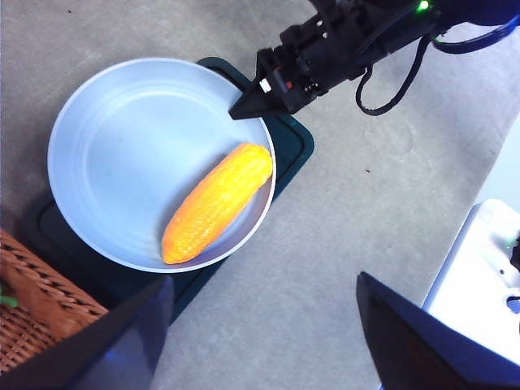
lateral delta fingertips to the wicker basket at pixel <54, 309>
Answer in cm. 16.4 centimetres to the left
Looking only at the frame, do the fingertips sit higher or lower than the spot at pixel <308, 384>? higher
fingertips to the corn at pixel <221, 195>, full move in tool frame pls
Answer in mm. 42 millimetres to the left, 46 millimetres down, 208 millimetres forward
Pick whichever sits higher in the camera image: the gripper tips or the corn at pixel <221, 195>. the corn at pixel <221, 195>
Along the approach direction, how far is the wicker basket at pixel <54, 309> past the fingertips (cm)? approximately 13.3 centimetres
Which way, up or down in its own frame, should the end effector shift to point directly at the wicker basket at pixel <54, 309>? down
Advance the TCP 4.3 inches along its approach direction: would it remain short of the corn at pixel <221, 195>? yep
